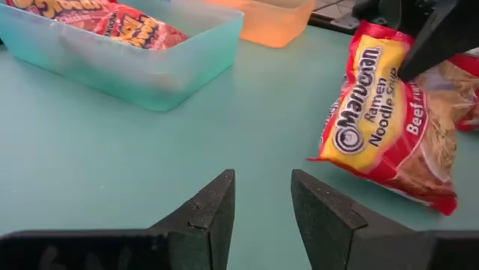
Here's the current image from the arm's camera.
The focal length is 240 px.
<question>whats the distance gripper tips -> the packet located at 389,119
I need it in centimeters. Answer in JSON.</question>
<answer>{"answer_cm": 12.3}</answer>
